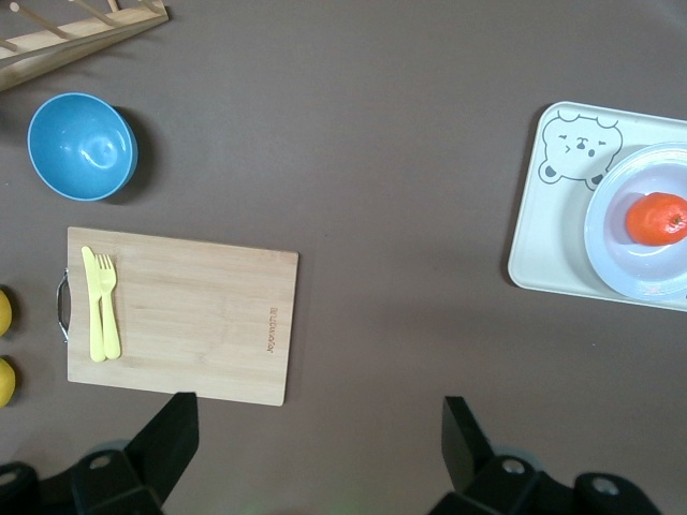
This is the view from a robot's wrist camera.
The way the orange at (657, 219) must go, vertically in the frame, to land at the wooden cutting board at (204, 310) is down.
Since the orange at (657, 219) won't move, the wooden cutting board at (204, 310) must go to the right in the image to meet it.
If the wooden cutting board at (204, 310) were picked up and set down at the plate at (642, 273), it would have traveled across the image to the right.
